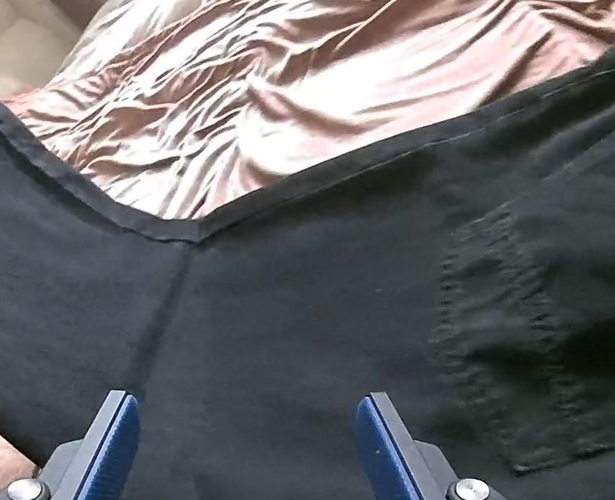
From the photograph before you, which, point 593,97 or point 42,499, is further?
point 593,97

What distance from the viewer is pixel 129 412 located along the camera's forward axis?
10.3 centimetres

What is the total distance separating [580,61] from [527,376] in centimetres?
27.0

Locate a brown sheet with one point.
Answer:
(365, 5)

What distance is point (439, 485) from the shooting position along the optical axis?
0.079 metres

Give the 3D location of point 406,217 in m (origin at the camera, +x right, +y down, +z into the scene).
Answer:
(0.058, -0.019, 0.274)

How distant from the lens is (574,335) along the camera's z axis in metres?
0.176

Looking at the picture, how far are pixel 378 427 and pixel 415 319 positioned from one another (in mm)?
141

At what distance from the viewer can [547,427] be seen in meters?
0.168

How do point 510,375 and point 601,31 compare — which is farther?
point 601,31

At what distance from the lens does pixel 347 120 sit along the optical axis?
0.385 m

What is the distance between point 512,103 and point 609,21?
0.622 ft

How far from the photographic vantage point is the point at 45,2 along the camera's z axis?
4.608ft

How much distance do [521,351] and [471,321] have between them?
0.031 m

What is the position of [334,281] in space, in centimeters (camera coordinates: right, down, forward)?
(1.6, 1.8, 27.7)

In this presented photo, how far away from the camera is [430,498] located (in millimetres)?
74

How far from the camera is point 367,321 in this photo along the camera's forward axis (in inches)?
9.87

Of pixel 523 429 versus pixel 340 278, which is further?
pixel 340 278
